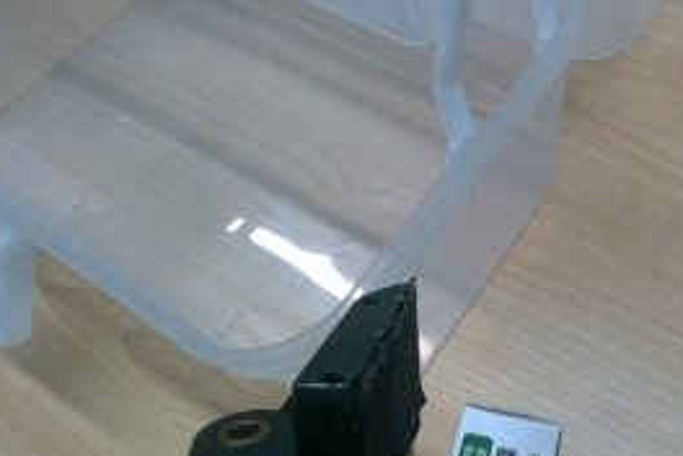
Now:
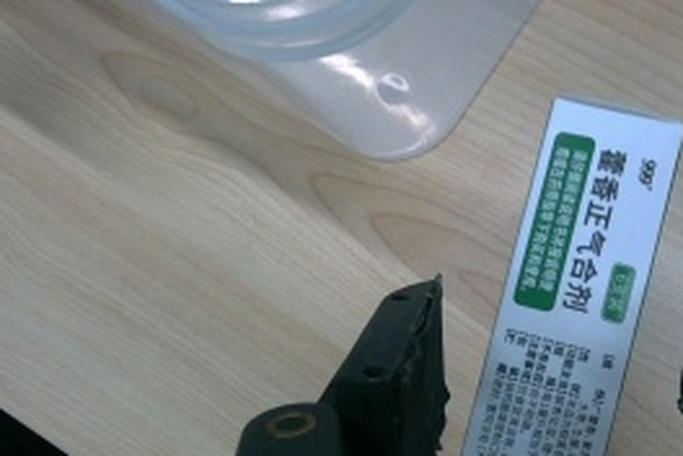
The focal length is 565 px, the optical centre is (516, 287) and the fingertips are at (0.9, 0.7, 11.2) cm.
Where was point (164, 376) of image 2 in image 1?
out of view
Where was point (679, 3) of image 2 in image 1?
[593, 287]
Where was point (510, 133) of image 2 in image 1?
[459, 395]
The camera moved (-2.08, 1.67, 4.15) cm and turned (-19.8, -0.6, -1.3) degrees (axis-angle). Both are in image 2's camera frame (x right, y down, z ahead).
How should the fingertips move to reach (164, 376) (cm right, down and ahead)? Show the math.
In image 1: out of view, so can't triangulate
Depth ~ 20.5 cm
Right of the camera = (x - centre x) * depth / focal length = (164 - 516) * 20.5 / 565 = -12.8 cm
Down from the camera = (y - centre y) * depth / focal length = (376 - 287) * 20.5 / 565 = 3.2 cm
Offset = (right, down, depth) - fingertips = (-12.8, 3.2, 20.5) - (0.9, 0.7, 11.2) = (-13.7, 2.5, 9.3) cm
Between the fingers? no
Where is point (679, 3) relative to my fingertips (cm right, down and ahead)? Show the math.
In image 1: (593, 287)
Lens distortion: small
Without the rotation = (593, 287) rotated by (19.8, 0.6, 1.3) degrees = (606, 85)
Shift in y = 85 - 3 = 82 px
Pixels from centre = 85 - 287 = -202 px
Depth = (focal length * move down - pixels from centre * move ahead) / shift = (565 * 1.67 - (-202) * 4.15) / 82 = (943.55 - (-838.3)) / 82 = 1781.85 / 82 = 21.7 cm
Right of the camera = (x - centre x) * depth / focal length = (679 - 516) * 21.7 / 565 = 6.3 cm
Down from the camera = (y - centre y) * depth / focal length = (3 - 287) * 21.7 / 565 = -10.9 cm
Offset = (right, down, depth) - fingertips = (6.3, -10.9, 21.7) - (0.9, 0.7, 11.2) = (5.4, -11.6, 10.5) cm
Between the fingers? no
